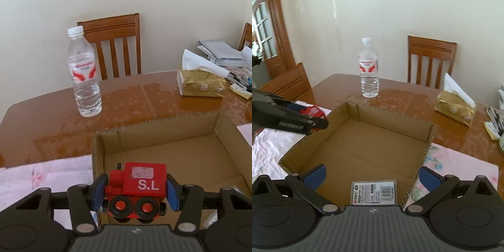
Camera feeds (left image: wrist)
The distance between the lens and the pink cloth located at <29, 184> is 29.4 centimetres.
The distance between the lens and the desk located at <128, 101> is 46.2 centimetres.
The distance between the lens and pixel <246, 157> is 23.6 centimetres.
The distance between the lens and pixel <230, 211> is 6.3 centimetres.
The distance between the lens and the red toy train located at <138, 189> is 11.9 centimetres.
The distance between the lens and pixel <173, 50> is 117.4 centimetres.
